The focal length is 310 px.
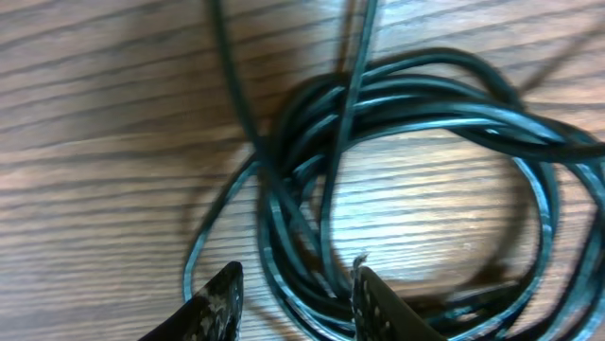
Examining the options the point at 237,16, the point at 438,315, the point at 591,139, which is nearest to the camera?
the point at 237,16

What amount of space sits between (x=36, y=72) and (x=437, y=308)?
18.4 cm

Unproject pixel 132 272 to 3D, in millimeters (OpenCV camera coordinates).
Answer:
(-72, 42, 128)

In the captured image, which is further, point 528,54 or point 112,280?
point 112,280

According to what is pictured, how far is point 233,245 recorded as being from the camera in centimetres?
12.5

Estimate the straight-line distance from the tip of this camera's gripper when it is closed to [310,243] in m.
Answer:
0.03

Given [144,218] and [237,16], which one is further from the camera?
[144,218]

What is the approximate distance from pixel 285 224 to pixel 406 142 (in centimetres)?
5.4

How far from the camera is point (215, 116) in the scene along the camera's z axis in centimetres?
10.3

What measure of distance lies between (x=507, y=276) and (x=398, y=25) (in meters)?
0.12

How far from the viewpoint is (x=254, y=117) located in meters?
0.10

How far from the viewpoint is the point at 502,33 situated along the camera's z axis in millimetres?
98

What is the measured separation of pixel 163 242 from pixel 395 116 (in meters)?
0.10

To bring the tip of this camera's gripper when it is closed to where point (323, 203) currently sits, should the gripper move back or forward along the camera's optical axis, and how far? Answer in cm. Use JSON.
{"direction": "forward", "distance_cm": 2.0}

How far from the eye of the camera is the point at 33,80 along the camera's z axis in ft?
0.31

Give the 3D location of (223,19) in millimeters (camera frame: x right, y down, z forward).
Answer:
(-24, -45, 91)

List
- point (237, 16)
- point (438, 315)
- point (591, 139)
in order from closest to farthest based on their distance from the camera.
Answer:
point (237, 16), point (591, 139), point (438, 315)

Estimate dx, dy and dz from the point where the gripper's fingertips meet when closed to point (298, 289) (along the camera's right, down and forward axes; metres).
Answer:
(-0.001, 0.016, 0.034)

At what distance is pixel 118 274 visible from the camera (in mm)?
128

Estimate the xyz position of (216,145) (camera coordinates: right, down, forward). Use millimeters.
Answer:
(-31, -9, 107)

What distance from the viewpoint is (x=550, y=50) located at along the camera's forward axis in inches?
3.97

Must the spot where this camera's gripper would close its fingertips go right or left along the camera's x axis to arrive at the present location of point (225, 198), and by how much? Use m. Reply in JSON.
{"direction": "left", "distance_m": 0.029}

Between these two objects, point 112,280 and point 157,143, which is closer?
point 157,143

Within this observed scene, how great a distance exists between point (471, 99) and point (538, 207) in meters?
0.06

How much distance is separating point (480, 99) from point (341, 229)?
0.07m

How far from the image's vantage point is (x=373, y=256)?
132mm

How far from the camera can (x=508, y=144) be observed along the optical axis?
0.340 ft
